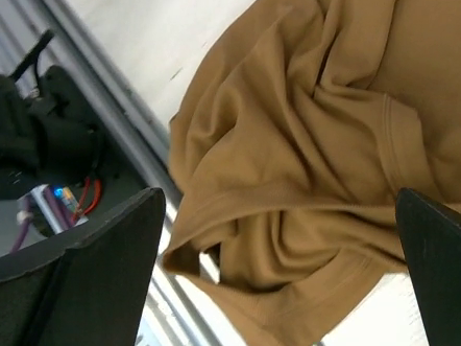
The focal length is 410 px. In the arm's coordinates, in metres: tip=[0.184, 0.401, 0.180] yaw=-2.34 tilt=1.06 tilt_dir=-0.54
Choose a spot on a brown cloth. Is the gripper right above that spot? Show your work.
Brown cloth: at (396, 62)
Going straight down, the gripper lands at: (360, 200)
Gap right in the picture ≈ 0.026 m
Gap up in the picture ≈ 0.099 m
Picture right, in the arm's axes = (cos(yaw), sin(yaw)) = (cos(-2.34), sin(-2.34)) = (-0.696, -0.718)
Picture up, in the arm's axes = (-sin(yaw), cos(yaw)) = (0.718, -0.696)
Move = gap right × picture right + gap up × picture up = 0.026 × (-0.696, -0.718) + 0.099 × (0.718, -0.696) = (0.053, -0.088) m
Goal = tip + move = (0.184, 0.401) + (0.053, -0.088) = (0.237, 0.313) m
Length of the move = √(0.053² + (-0.088)²) = 0.103 m
Lined up (within 0.02 m)? 0.103 ≥ 0.02, so no
